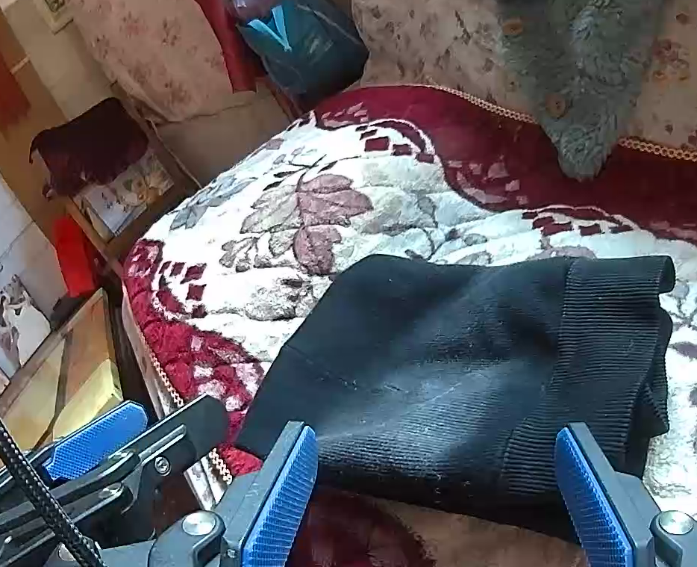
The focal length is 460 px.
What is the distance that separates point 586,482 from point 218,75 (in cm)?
147.3

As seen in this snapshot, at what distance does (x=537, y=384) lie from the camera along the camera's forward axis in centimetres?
19.2

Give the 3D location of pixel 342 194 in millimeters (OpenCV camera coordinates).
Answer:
(-9, -101, 522)

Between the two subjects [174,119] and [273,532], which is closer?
[273,532]

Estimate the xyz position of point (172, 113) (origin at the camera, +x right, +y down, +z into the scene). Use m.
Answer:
(-0.605, -0.566, 1.397)

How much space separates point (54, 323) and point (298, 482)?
1895 millimetres

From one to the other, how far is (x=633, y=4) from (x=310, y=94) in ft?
2.82

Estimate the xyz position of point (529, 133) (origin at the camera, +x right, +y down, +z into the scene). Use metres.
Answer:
(0.202, -0.177, 0.483)

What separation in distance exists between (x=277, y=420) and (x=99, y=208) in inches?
51.11

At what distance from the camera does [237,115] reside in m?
1.36

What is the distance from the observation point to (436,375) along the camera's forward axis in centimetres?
25.0

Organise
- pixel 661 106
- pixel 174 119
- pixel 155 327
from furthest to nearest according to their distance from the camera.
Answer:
1. pixel 174 119
2. pixel 155 327
3. pixel 661 106

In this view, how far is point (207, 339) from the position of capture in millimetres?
459

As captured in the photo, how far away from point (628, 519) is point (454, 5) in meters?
0.67

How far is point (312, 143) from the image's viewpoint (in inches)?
25.18

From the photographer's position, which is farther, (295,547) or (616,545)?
(295,547)

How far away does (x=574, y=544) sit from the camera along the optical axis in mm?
167

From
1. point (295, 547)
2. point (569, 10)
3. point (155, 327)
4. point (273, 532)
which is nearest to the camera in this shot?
point (273, 532)

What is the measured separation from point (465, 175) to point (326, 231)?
0.582 ft

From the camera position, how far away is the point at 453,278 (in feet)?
0.94

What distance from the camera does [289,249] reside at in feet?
1.62

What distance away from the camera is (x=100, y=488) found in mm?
107

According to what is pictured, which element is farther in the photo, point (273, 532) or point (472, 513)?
point (472, 513)
